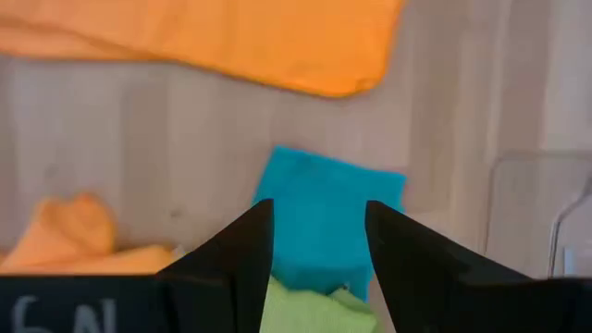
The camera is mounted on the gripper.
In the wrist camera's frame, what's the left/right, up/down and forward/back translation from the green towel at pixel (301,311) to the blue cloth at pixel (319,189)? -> Right: 1.9 cm / up: 9.9 cm / forward: 4.1 cm.
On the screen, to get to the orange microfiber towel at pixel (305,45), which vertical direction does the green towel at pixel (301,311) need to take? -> Up.
